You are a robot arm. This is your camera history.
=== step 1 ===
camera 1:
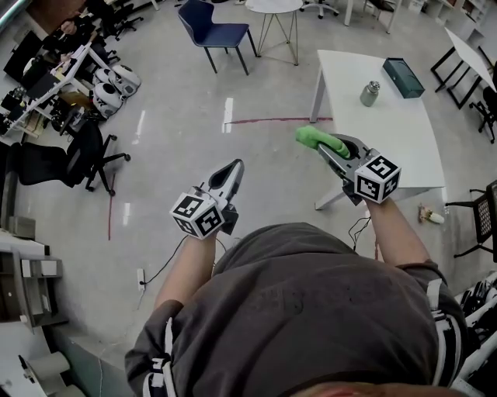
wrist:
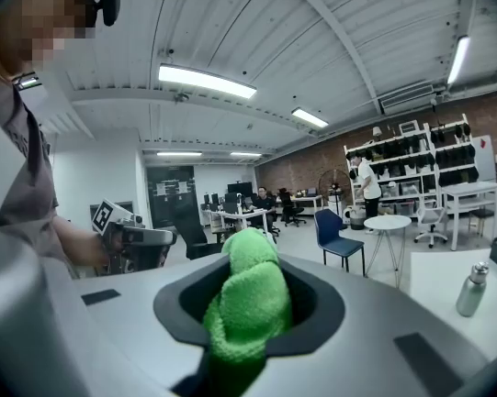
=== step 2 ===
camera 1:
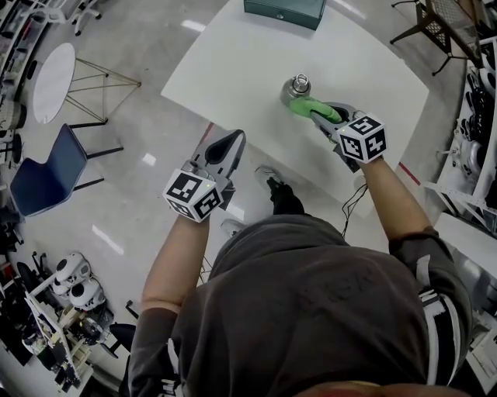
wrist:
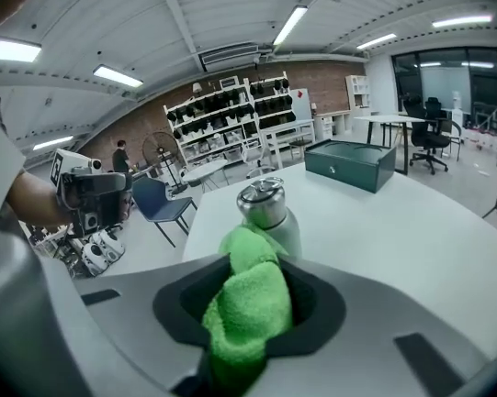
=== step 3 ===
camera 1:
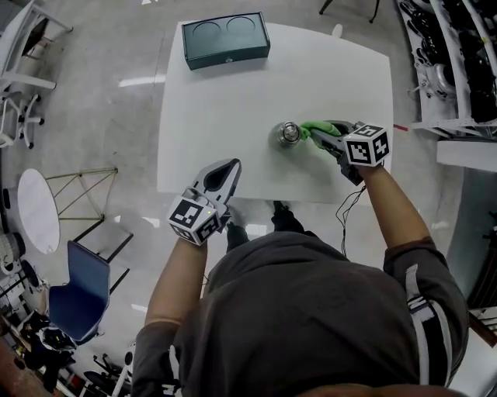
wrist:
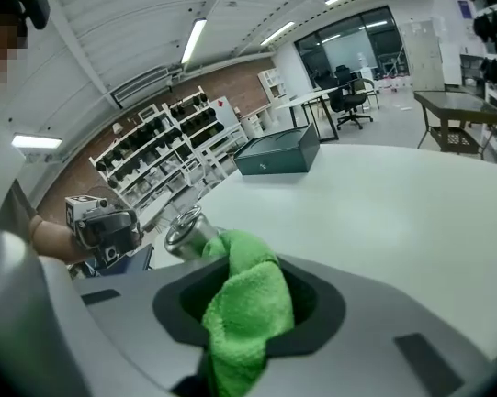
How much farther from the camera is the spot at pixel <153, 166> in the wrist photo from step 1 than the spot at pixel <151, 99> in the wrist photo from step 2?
1.51 meters.
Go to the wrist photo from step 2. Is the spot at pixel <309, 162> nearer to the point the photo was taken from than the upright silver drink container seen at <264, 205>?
No.
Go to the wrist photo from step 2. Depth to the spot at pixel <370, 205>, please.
0.23 meters.
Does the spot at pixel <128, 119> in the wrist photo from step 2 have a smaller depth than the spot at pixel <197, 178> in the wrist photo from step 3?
No.
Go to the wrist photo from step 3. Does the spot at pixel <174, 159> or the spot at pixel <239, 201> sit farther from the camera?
The spot at pixel <174, 159>.
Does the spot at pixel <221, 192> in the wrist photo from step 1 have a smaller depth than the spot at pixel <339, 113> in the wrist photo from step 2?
No.
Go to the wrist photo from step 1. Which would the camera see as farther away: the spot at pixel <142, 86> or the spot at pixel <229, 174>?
The spot at pixel <229, 174>.
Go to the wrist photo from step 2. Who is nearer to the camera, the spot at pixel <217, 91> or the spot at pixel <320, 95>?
The spot at pixel <217, 91>.
